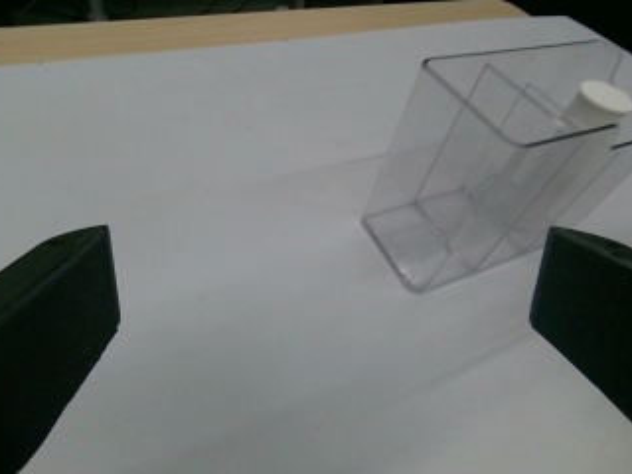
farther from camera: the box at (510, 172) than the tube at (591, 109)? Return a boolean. False
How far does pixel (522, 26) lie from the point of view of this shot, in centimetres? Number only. 50.3
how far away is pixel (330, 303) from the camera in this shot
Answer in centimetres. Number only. 22.4
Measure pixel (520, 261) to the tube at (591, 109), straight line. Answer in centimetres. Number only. 9.4
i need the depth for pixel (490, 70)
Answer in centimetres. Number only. 21.1
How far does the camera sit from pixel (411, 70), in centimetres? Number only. 39.2
